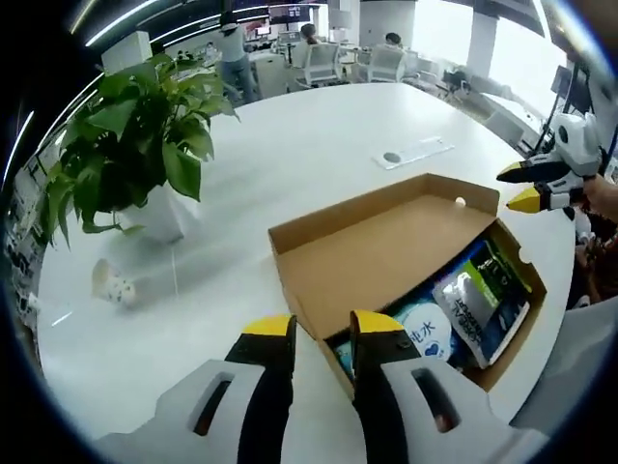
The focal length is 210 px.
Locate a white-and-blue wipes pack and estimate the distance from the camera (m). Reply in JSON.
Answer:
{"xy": [425, 340], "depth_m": 0.158}

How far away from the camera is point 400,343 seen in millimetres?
73

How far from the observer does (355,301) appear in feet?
0.582

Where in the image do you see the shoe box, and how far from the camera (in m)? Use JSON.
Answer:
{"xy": [415, 261], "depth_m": 0.201}

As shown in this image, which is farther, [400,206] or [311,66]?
[311,66]

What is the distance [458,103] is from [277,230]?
14.353 feet

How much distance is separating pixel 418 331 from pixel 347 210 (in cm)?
18.8

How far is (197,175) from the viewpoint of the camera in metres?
0.191

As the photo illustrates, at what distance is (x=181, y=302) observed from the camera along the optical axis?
249 millimetres

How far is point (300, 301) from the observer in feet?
0.631

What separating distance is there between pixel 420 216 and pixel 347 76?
11.421 feet

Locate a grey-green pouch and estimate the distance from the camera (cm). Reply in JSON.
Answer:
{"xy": [483, 300], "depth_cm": 17.0}

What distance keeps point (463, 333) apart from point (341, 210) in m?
0.228

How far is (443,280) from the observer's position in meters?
0.194

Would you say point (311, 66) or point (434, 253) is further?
point (311, 66)

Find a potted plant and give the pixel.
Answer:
[126, 145]

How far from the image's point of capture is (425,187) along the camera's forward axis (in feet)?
1.109

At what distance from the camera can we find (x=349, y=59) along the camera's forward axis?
276.6cm

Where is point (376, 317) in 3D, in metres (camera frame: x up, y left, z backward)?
(-0.048, -0.031, -0.096)

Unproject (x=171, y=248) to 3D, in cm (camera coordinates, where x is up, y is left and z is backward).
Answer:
(-4.4, 26.9, -30.6)

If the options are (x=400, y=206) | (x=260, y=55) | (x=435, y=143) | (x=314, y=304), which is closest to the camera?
(x=314, y=304)
